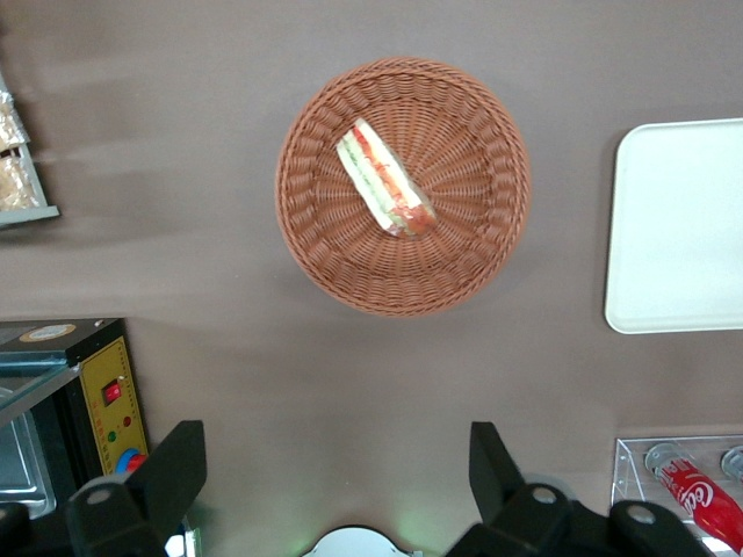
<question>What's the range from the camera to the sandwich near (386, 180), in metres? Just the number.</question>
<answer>0.465</answer>
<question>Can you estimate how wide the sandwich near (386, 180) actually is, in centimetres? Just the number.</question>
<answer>5.4</answer>
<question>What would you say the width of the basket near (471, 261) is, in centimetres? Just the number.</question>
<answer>29.2</answer>
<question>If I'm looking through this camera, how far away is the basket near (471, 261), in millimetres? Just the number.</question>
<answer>560</answer>
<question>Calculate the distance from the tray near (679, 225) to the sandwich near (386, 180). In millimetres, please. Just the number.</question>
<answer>390</answer>
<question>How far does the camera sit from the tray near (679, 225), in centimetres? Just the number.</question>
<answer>56.7</answer>
